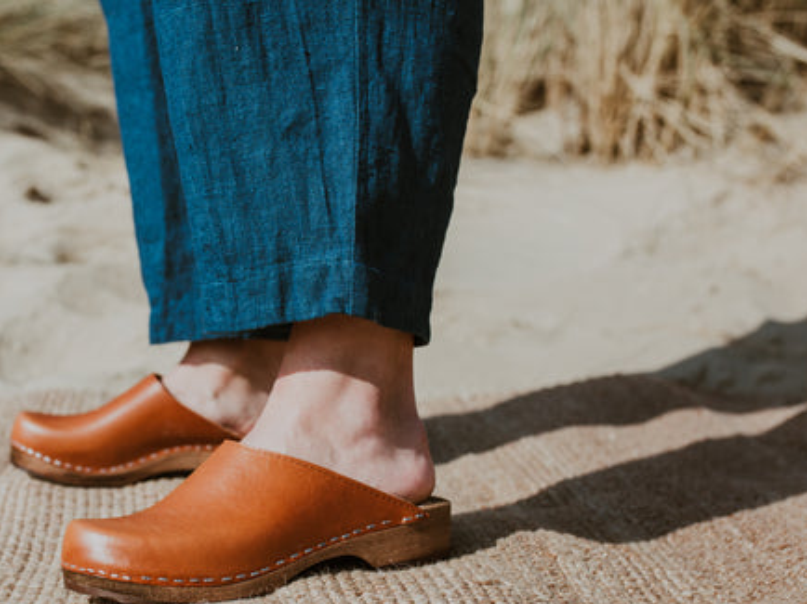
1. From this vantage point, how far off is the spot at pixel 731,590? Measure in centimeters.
approximately 106.3 cm
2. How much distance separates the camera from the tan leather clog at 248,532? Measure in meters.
approximately 1.019 m
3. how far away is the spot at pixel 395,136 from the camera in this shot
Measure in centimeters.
approximately 98.8 cm
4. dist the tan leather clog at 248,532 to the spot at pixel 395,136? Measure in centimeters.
approximately 27.0 cm
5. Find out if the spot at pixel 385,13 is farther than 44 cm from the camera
yes
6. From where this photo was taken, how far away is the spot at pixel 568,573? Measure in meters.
approximately 1.078 m
